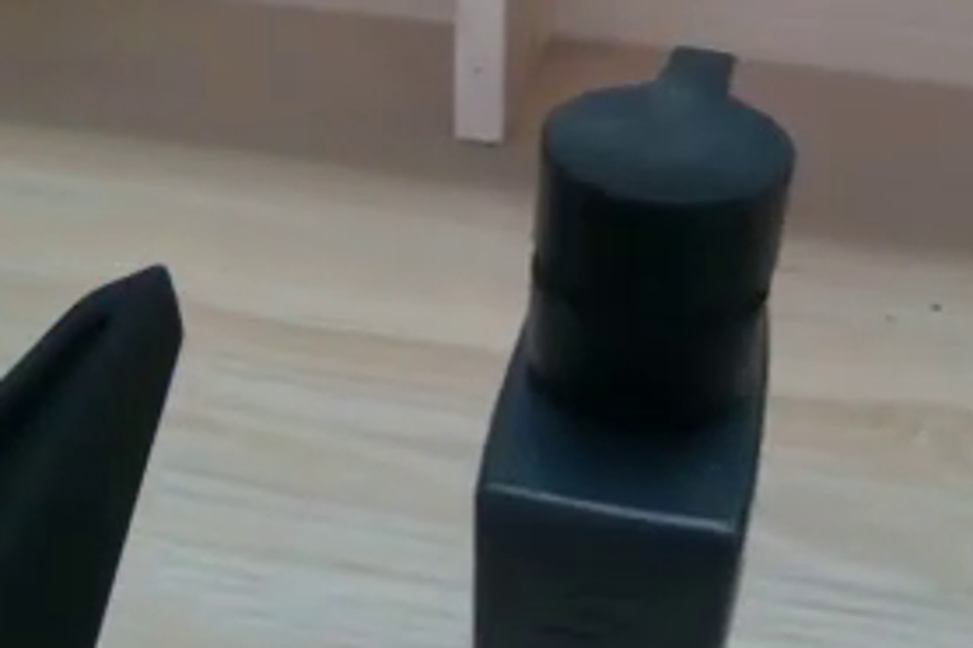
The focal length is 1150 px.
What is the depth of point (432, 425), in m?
0.304
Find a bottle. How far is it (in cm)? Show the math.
Pixel: (631, 411)
Edge pixels: (485, 462), (750, 507)
Span in pixels = sqrt((750 - 485)^2 + (507 - 462)^2) = 269 px
Physical span ≈ 3.3 cm
Distance from the camera = focal length * physical span / span in pixels = 1150 * 3.3 / 269 = 14.1 cm
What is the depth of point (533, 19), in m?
0.461
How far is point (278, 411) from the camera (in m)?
0.308
